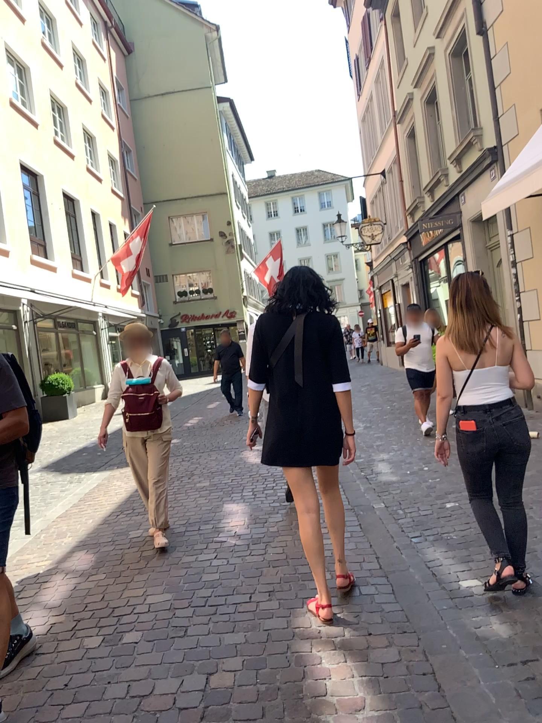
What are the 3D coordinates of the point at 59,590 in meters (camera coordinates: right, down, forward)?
(-1.23, 1.34, 3.50)

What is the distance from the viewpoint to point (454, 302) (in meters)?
2.92

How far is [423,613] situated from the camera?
2.84 m

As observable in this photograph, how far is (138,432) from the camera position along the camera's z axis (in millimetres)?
4215

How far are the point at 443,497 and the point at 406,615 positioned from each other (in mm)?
1954

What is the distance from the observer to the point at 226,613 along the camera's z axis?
2982 millimetres

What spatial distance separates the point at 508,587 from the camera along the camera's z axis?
2.85 m

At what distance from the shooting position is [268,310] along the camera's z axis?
2.99 m

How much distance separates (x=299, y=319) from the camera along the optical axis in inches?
113

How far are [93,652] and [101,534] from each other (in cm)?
188

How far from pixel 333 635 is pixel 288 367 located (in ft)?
3.99

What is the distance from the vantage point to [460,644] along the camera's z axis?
253 centimetres

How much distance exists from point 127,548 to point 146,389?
1086mm

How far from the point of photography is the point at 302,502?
9.61ft

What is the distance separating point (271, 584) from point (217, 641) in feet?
2.06

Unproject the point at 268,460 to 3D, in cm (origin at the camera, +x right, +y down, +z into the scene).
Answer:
(-2, 48, 290)

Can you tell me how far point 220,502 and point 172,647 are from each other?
7.52 feet

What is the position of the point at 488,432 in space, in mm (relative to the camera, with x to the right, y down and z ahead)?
(1028, 345, 2873)
